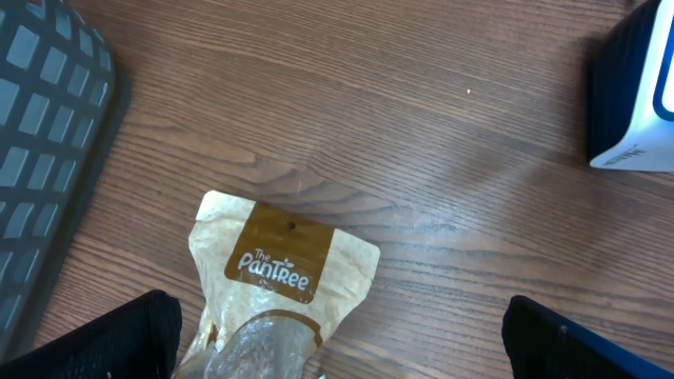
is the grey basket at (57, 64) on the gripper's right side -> no
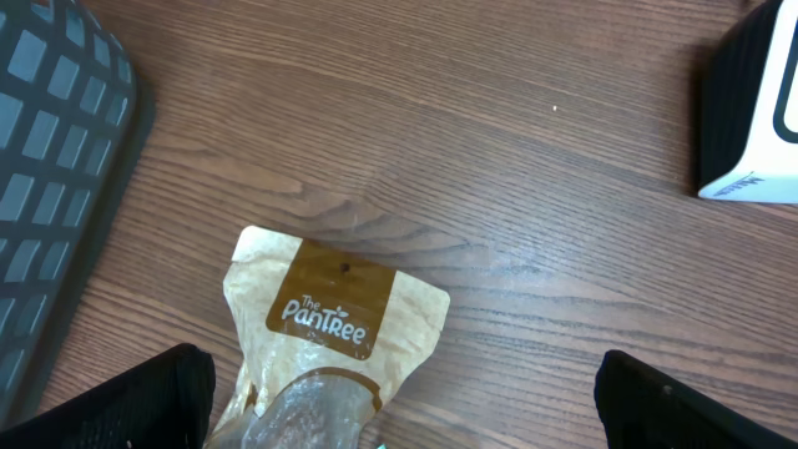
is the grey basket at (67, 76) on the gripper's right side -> no
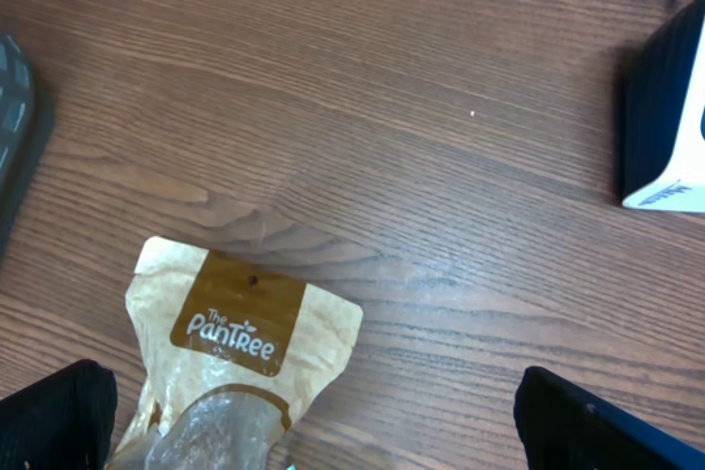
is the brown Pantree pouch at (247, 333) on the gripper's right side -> no
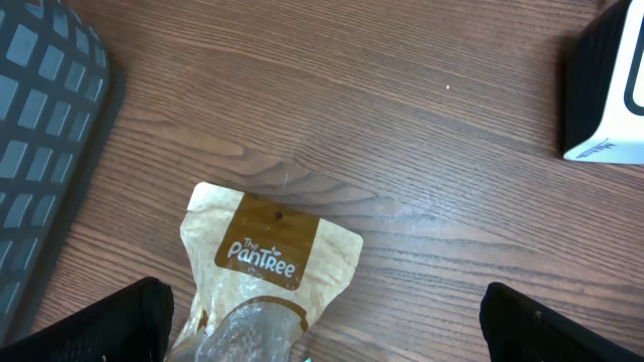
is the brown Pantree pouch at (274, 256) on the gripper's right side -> no
